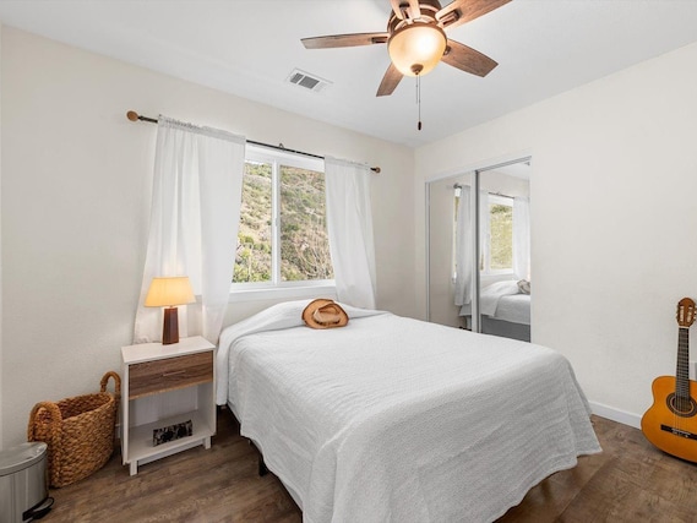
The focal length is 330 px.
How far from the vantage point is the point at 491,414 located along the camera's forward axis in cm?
135

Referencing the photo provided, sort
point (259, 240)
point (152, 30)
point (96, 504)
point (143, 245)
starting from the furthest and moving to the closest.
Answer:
point (259, 240) > point (143, 245) > point (152, 30) > point (96, 504)

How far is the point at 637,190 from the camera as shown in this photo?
2.29m

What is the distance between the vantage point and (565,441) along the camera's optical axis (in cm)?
157

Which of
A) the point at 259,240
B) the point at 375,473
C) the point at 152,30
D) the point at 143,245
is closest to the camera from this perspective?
the point at 375,473

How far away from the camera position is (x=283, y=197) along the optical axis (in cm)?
320

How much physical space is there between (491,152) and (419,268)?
160 centimetres

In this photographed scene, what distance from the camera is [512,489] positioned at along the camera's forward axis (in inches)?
52.7

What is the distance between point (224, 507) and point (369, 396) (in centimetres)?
106

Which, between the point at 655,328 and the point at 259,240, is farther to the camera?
the point at 259,240

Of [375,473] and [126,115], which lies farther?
[126,115]

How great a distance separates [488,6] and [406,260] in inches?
114

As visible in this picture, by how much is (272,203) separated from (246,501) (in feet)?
7.52

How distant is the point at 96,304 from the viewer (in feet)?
7.56

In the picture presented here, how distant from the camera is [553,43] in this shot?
206 cm

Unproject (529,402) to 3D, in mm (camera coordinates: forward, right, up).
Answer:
(1487, 855, -662)

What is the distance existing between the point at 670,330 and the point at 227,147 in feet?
11.7

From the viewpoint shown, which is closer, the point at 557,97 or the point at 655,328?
the point at 655,328

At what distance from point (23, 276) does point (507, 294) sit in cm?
377

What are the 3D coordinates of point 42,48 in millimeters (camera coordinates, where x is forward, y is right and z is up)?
(2177, -1938, 1354)

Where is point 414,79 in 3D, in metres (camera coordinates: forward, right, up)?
(2.54, 0.53, 1.44)

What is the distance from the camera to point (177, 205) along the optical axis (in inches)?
99.1

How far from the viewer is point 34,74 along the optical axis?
2.16 meters
